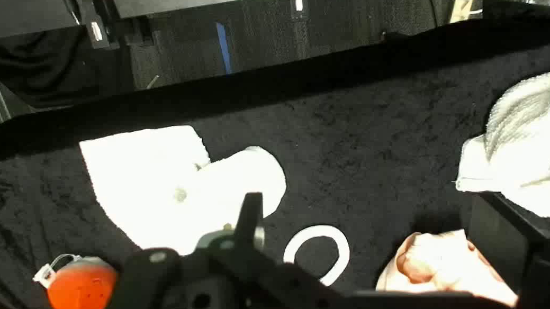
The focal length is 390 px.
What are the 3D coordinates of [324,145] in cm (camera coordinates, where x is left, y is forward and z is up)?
(-6.1, 47.3, 1.1)

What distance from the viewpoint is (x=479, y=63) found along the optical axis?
42.0cm

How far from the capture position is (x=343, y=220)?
0.52 metres

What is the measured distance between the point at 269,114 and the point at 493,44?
0.883 feet

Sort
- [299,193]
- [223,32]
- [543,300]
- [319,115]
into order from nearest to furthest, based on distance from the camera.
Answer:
[543,300] → [319,115] → [299,193] → [223,32]

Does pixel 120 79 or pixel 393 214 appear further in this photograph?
pixel 120 79

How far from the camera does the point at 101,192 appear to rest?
507mm

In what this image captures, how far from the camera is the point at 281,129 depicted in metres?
0.47

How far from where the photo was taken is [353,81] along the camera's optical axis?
0.45 meters

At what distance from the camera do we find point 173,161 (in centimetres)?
48.3

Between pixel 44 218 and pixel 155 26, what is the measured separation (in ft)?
3.15

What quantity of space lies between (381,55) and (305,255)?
287 millimetres

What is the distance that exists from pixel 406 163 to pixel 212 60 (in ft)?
3.41

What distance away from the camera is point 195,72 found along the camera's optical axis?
4.600 feet

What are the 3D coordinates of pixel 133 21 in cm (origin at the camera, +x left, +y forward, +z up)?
(17.6, 49.7, 16.7)

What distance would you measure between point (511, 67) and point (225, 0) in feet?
1.09

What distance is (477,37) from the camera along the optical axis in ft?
1.49

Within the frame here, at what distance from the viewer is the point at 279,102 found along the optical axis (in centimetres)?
45.7

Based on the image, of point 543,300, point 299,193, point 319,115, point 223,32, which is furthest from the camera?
point 223,32

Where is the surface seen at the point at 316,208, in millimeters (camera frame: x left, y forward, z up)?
(-55, 510, -72)

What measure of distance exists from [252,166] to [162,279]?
0.37 meters

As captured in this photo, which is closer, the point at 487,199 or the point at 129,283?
the point at 129,283

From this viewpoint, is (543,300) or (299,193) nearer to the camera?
(543,300)
